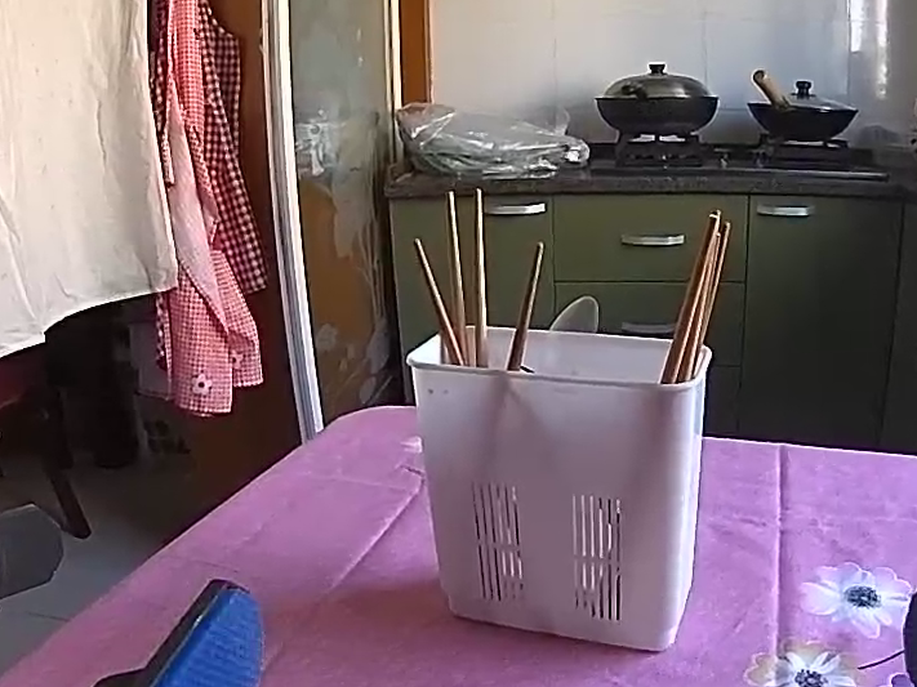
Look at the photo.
1. Pulling the red checked apron toward the side edge of the photo it's closest to: left or right?
left
2. Which half of the picture (right or left) would you mask so that the red checked apron disappears?
left
